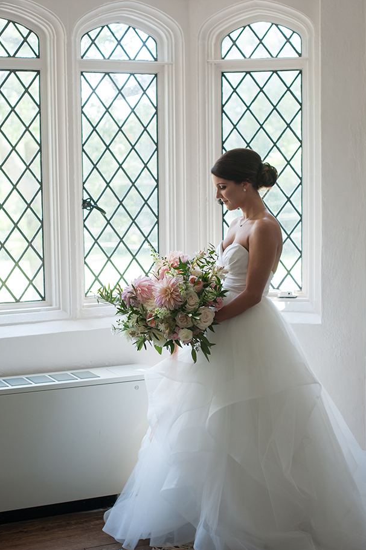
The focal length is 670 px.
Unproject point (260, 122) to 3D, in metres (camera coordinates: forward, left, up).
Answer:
(4.25, -0.49, 0.96)

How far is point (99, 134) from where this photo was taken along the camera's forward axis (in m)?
4.14

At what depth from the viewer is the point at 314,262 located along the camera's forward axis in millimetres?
4191

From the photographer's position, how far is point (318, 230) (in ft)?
13.7

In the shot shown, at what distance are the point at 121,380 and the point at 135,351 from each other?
43 centimetres

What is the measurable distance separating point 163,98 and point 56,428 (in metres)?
2.15

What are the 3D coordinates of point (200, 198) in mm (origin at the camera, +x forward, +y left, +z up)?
(4285, -113, 484)

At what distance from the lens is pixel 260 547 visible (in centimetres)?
286

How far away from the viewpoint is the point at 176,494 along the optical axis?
3038 millimetres

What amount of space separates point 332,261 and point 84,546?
6.96 feet

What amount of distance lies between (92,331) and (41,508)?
3.39 feet

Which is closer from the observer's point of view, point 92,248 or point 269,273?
point 269,273

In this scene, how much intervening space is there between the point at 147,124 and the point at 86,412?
1.84 meters

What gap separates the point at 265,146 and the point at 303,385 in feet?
5.80

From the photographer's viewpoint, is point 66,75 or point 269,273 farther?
point 66,75

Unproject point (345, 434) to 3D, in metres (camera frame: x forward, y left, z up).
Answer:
(3.38, -0.82, -0.81)

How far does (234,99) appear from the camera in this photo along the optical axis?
4.27 meters

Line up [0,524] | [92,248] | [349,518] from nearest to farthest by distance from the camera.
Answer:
[349,518] < [0,524] < [92,248]

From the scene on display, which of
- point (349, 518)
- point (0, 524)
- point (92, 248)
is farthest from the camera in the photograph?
point (92, 248)

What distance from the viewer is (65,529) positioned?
3.43 metres

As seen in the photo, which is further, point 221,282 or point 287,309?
point 287,309

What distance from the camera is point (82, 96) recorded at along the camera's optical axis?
409 cm

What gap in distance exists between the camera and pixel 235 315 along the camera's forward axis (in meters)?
3.15
